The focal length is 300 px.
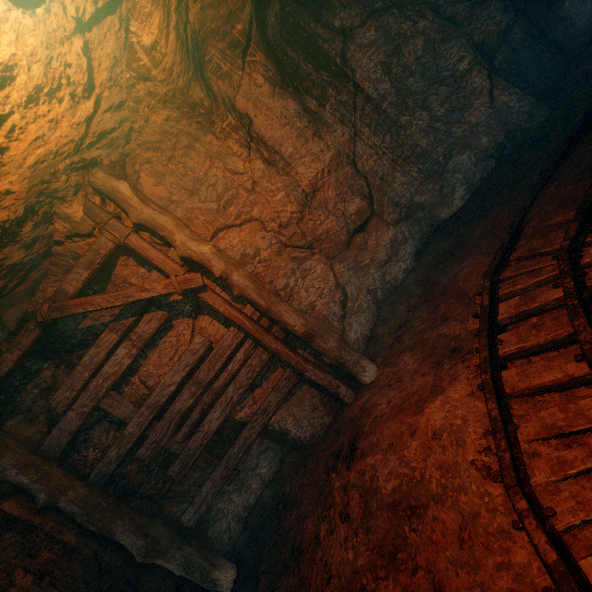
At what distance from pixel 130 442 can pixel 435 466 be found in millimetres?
3744

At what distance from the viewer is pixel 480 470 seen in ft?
6.84

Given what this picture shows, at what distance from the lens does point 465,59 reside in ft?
16.6

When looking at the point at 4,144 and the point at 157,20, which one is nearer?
the point at 4,144

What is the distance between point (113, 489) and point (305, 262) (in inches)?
174

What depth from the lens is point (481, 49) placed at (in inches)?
214

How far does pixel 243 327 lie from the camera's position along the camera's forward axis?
4.00 m

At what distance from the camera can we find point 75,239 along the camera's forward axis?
381cm

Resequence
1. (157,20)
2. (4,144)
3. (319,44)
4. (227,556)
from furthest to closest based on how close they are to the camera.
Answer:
(319,44) > (227,556) > (157,20) > (4,144)

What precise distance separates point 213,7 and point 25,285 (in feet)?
13.5

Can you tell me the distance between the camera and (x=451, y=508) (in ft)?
6.95

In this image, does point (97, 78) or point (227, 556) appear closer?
point (97, 78)

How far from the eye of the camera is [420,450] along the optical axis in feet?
8.57

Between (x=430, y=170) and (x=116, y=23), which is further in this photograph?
(x=430, y=170)

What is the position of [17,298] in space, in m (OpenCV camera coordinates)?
(-3.75, 0.03, 3.98)

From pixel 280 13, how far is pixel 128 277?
4.52m

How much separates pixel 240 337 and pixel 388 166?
3.96 meters

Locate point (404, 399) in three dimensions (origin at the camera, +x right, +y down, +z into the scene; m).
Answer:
(1.21, 1.15, 3.29)

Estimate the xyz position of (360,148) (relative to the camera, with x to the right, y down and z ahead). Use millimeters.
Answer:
(1105, -2537, 5090)

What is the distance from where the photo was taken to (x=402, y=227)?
5.50 m

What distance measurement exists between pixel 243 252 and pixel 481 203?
395cm

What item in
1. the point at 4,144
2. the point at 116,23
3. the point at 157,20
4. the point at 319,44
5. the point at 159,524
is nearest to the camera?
the point at 4,144

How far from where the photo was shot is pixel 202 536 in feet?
14.9
